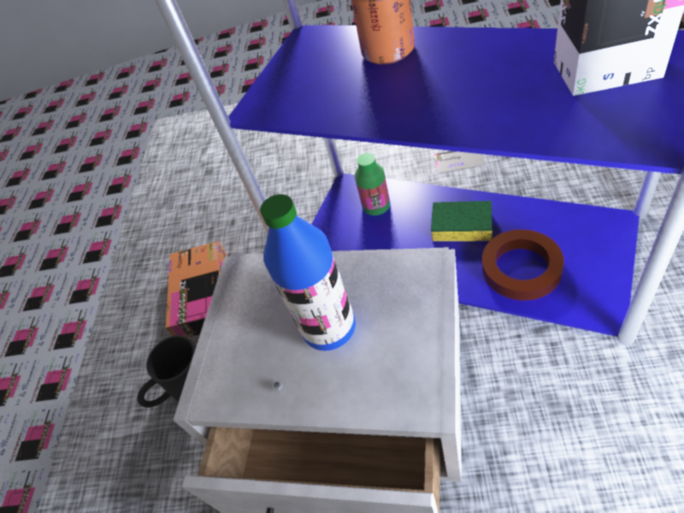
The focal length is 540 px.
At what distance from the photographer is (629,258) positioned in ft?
2.565

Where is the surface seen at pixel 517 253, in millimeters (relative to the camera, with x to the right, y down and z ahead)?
(272, -5, 827)

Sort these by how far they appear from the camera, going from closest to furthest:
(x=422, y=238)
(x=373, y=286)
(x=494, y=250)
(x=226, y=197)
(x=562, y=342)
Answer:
(x=373, y=286)
(x=562, y=342)
(x=494, y=250)
(x=422, y=238)
(x=226, y=197)

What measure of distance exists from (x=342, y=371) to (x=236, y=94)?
2.381 meters

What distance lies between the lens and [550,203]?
0.874 metres

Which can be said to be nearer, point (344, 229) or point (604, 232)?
point (604, 232)

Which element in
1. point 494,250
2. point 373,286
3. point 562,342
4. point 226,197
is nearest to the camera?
point 373,286

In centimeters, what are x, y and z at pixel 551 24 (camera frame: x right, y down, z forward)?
(99.0, -109.4, 252.2)

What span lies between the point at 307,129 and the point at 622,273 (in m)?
0.496

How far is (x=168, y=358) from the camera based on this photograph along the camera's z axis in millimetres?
800

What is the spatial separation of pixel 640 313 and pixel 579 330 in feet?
0.330

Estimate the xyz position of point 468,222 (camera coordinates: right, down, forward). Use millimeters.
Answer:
(199, -53, 845)

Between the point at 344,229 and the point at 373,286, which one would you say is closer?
the point at 373,286

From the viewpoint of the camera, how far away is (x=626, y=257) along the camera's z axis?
30.86 inches

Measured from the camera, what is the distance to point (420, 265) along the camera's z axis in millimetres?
655

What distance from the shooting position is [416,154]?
3.350 ft

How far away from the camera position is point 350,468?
2.188ft

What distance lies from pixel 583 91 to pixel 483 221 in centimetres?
29.8

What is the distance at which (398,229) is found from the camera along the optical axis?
2.973ft

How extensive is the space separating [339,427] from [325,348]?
92 mm

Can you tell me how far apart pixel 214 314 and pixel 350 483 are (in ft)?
0.879

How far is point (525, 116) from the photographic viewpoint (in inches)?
22.43
